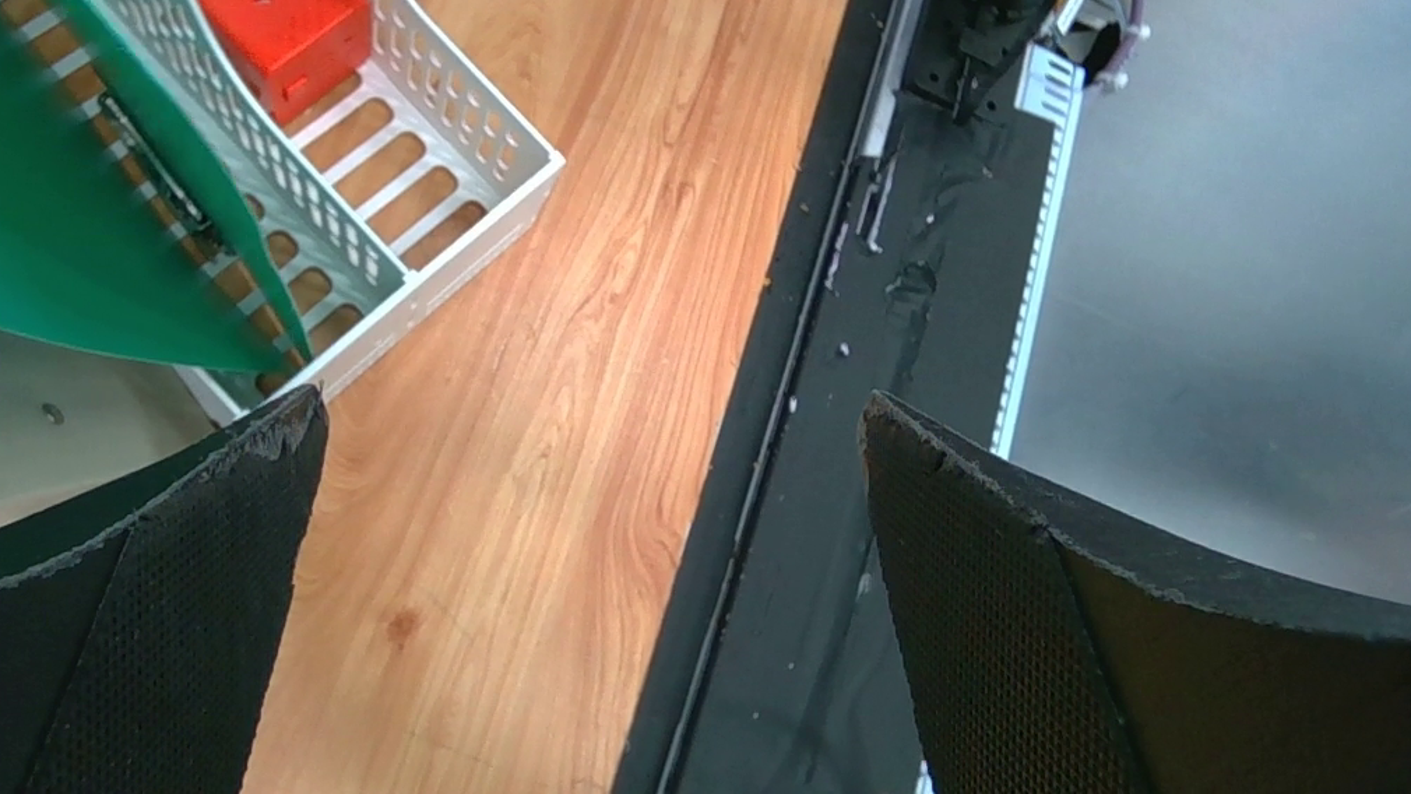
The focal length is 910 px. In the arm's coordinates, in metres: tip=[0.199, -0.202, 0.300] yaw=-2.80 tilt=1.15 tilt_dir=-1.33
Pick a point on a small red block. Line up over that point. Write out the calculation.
Small red block: at (287, 9)
Where the gripper would land: (454, 499)
Gap right in the picture ≈ -0.089 m
Gap up in the picture ≈ 0.203 m
Picture right, in the arm's axes = (cos(yaw), sin(yaw)) = (cos(-2.80), sin(-2.80)) = (-0.942, -0.335)
Picture up, in the arm's axes = (-sin(yaw), cos(yaw)) = (0.335, -0.942)
Move = gap right × picture right + gap up × picture up = -0.089 × (-0.942, -0.335) + 0.203 × (0.335, -0.942) = (0.152, -0.161) m
Target = tip + move = (0.199, -0.202) + (0.152, -0.161) = (0.351, -0.363) m
Length of the move = √(0.152² + (-0.161)²) = 0.221 m
Lined up before moving (within 0.02 m)? 0.221 ≥ 0.02, so no
